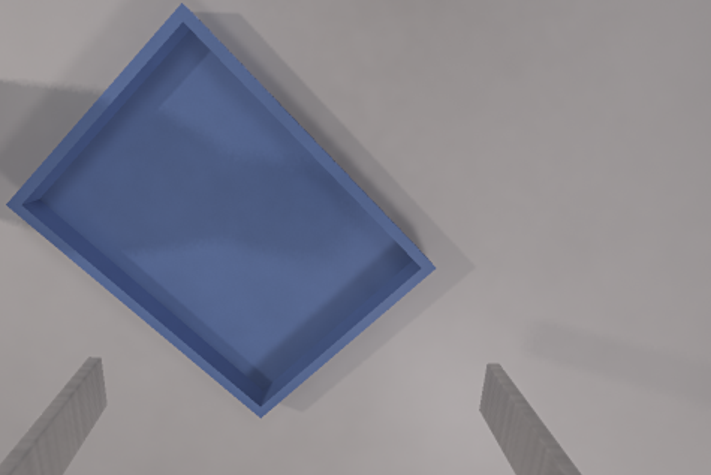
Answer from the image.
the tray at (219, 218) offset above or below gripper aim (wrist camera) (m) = up: 0.02
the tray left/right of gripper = left
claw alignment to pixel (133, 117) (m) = left: 0.08, up: 0.07
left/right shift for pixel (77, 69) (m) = left: 0.11
